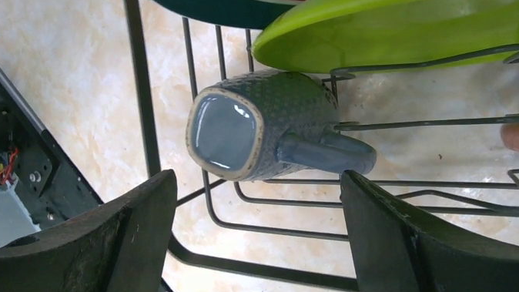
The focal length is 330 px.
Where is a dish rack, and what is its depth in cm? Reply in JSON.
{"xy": [484, 209], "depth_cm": 21.5}
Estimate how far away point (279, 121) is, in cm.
15.8
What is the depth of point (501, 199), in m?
0.210
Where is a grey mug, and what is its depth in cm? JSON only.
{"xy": [262, 135], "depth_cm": 15.1}
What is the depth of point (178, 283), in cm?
34.8
